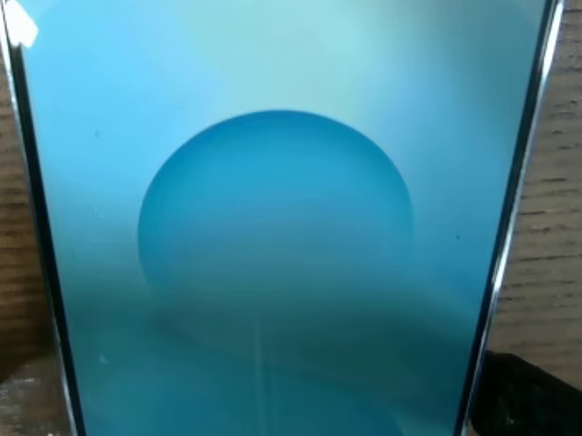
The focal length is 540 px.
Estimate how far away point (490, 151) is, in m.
0.075
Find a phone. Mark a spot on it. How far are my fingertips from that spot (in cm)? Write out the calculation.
Where the fingertips would meet: at (230, 376), depth ~ 9.5 cm
Phone: at (280, 50), depth ~ 6.8 cm
Forward = object depth - fingertip depth = 6.8 - 9.5 = -2.7 cm
Right of the fingertips ~ 0.7 cm
Down from the fingertips ~ -5.1 cm
Total distance = sqrt(forward**2 + right**2 + down**2) = sqrt((-2.7)**2 + 0.7**2 + (-5.1)**2) = 5.8 cm
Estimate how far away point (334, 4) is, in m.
0.066
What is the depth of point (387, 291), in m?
0.082
